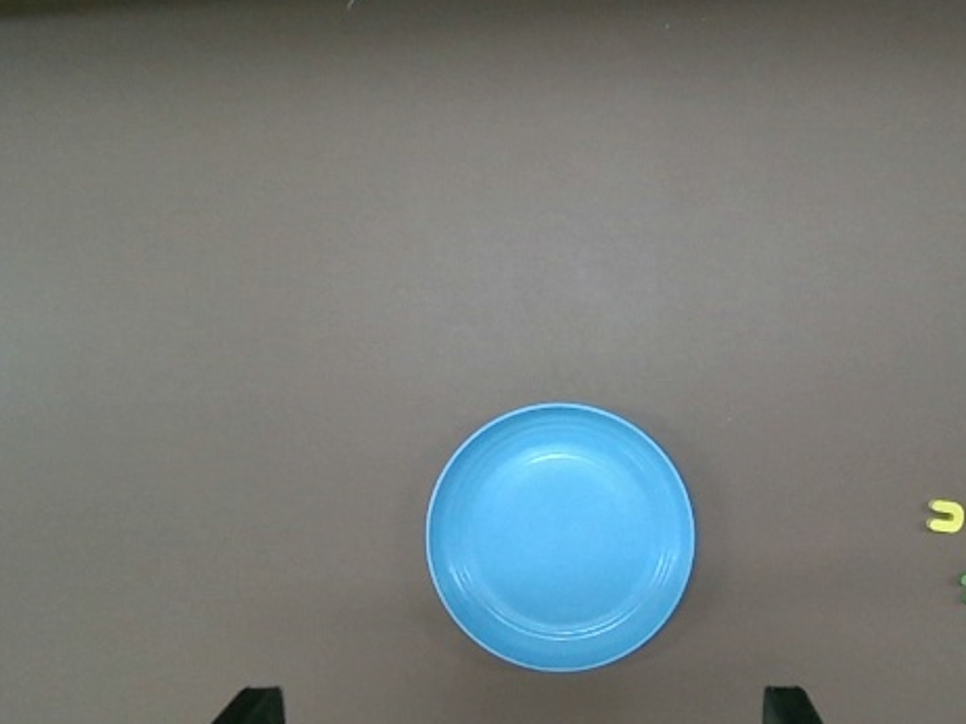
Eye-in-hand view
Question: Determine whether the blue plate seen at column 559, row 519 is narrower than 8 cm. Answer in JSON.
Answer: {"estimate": false}

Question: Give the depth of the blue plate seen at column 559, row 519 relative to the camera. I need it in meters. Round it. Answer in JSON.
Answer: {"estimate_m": 0.61}

